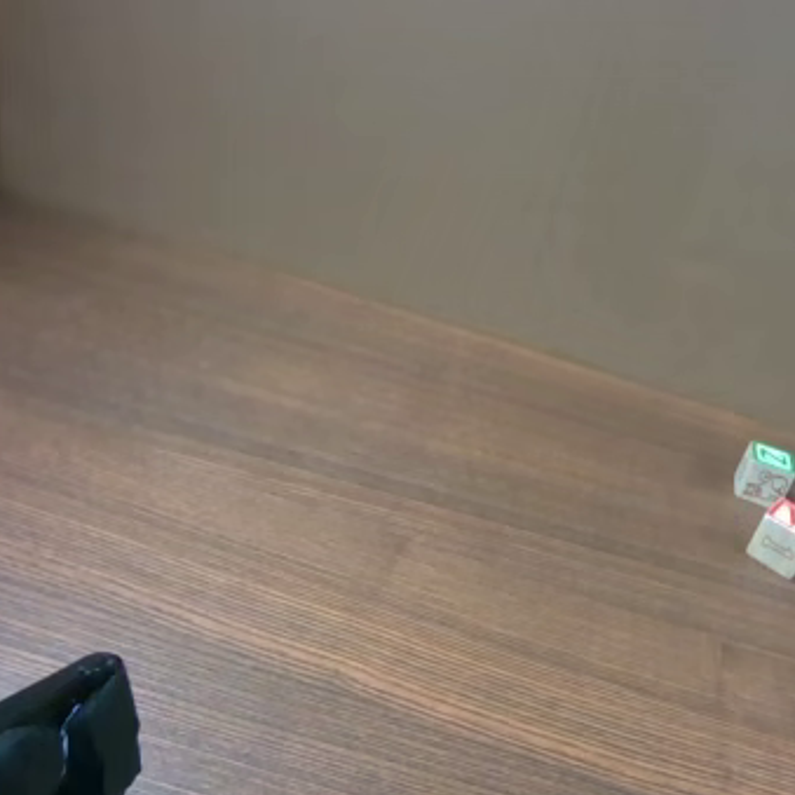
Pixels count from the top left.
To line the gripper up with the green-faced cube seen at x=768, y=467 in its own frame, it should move 16.5 cm right and 17.1 cm down.
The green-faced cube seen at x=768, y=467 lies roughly 43.2 cm from the fingertips.
